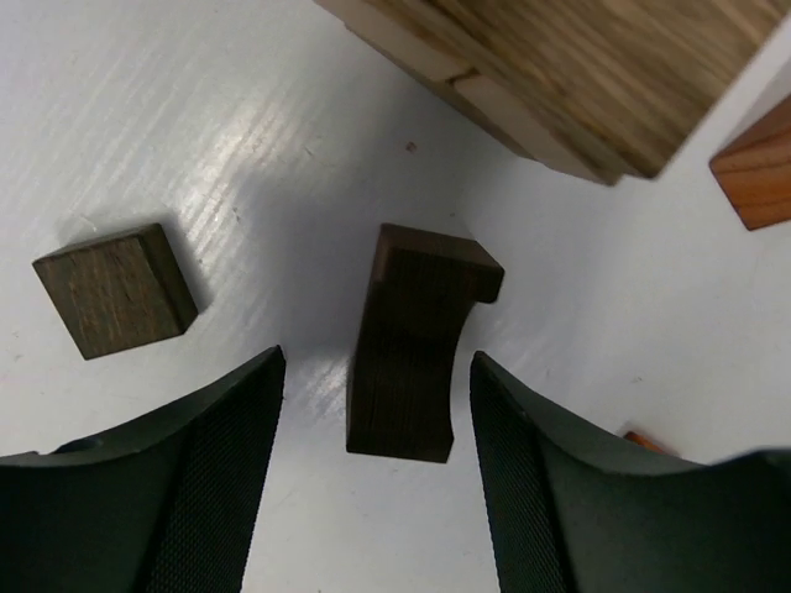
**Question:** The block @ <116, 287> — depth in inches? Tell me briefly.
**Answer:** Relative to the camera, the block @ <116, 287> sits at a depth of 5 inches.

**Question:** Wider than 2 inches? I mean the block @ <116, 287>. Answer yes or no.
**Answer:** No

